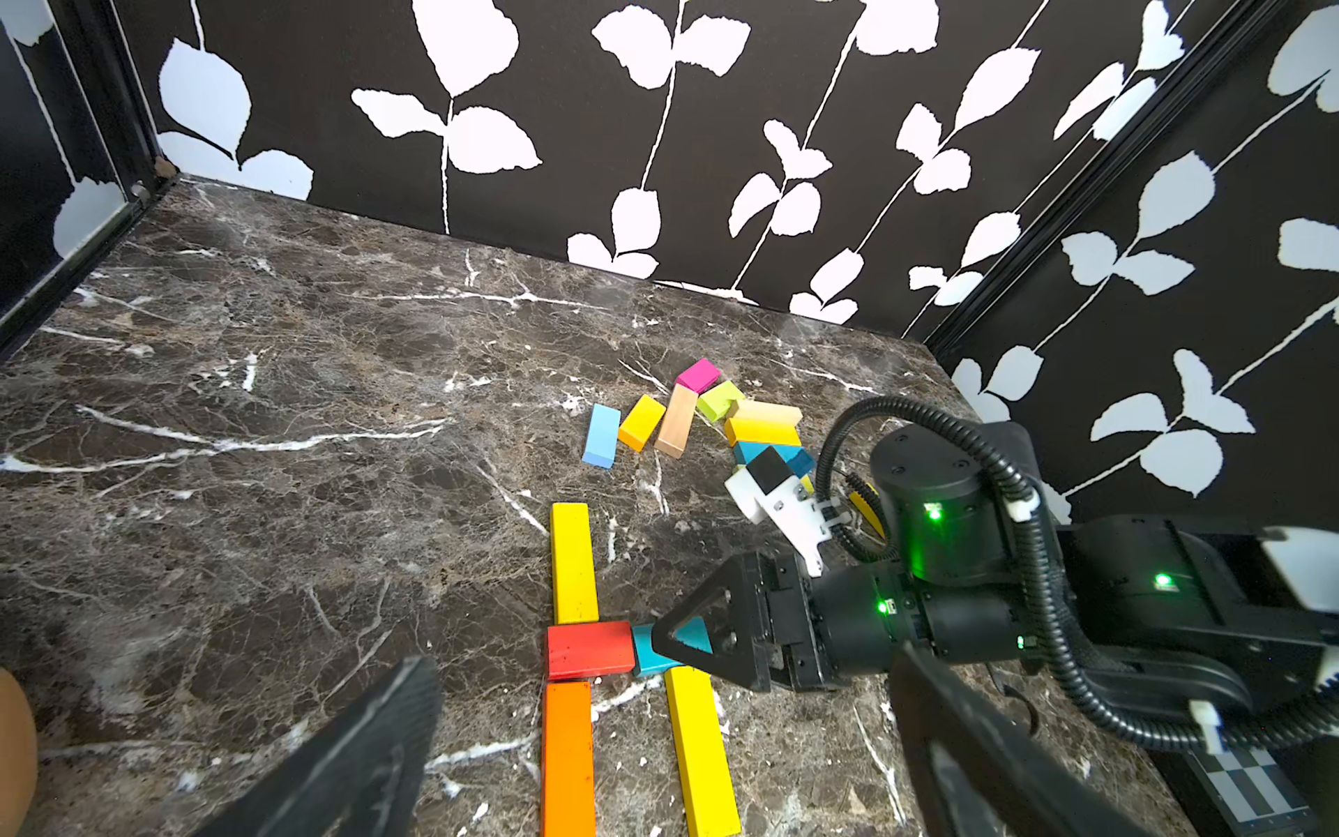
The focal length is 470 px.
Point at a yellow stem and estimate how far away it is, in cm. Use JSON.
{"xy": [574, 561], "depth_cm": 35.9}
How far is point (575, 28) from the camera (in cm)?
50.0
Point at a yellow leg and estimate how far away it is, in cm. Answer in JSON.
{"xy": [697, 748], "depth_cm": 30.9}
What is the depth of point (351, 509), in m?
0.338
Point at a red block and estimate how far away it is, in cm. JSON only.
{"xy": [591, 651], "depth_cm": 32.2}
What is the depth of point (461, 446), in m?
0.404
